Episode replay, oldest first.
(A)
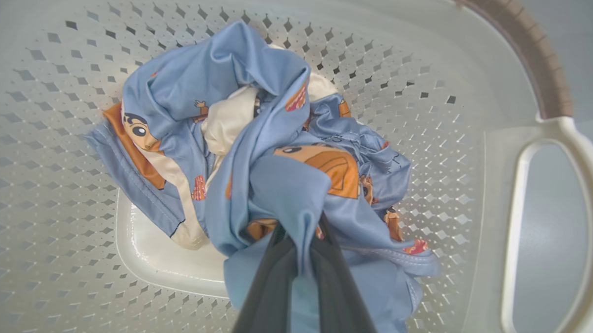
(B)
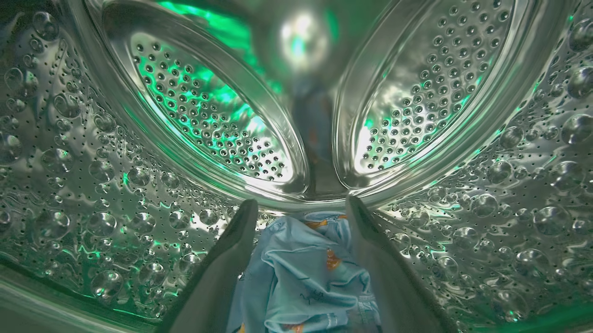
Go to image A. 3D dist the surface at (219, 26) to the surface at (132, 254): 7.2 inches.
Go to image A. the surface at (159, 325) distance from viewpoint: 5.8 inches.
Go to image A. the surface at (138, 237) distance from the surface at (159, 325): 3.1 inches.
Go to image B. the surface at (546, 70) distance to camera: 7.8 inches.
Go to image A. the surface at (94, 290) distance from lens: 6.2 inches.
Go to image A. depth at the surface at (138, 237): 7.7 inches.
